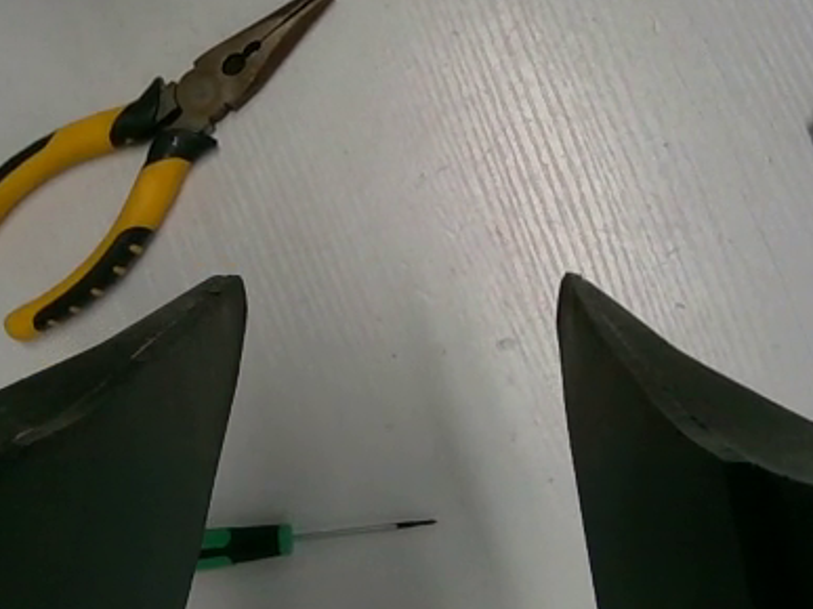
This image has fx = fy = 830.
Input: Robot, how far forward along the approach axis is the yellow pliers at (154, 198) from your fingertips? Measure in cm. Return JSON.
Output: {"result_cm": 10.2}
Input: How far across, left or right, is the yellow pliers at (154, 198) from the jaws? Measure in cm. Return JSON. Use signs: + is right.
Output: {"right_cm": -9.2}
